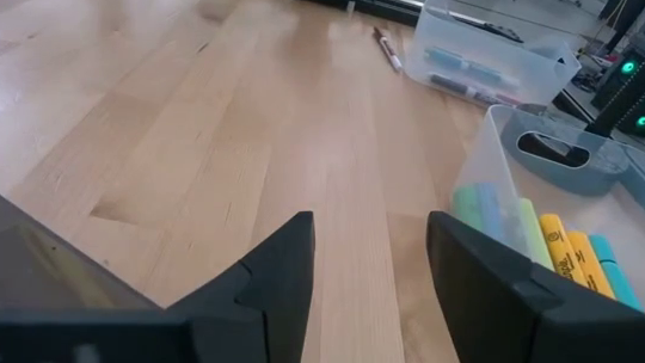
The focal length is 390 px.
(1) What is the distance between the camera and the yellow marker at (563, 251)? Round it.
Solution: 10 inches
(2) does the spot at pixel (53, 18) sit further than 10 inches away from the lens
Solution: yes
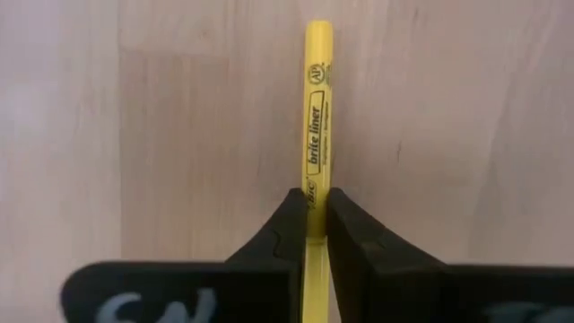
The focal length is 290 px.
(3) What is the distance between the camera and the spot at pixel (272, 184)? Round it.
Solution: 4 inches
(4) does the yellow marker at (316, 117) sit further than 5 inches away from the lens
Solution: no
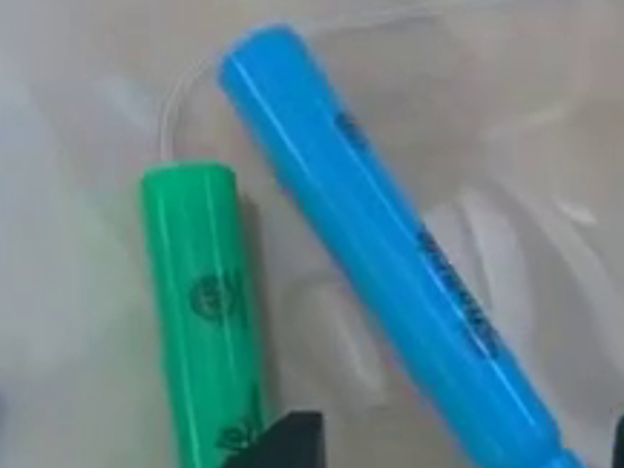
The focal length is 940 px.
(5) What is the distance between the camera and the blue marker at (395, 308)? Round it.
Solution: 6 inches
(6) does the spot at pixel (145, 403) sit further than 12 inches away from the lens
Solution: no
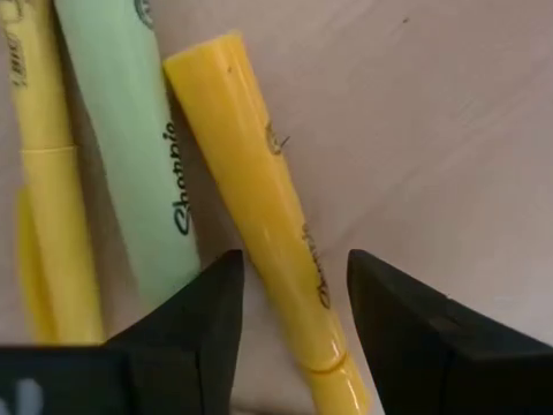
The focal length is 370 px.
(7) What is the distance between the camera and the pale green marker at (136, 150)? Round it.
Solution: 3 inches
(8) does the spot at pixel (506, 254) sit further than 6.9 inches away from the lens
Solution: no
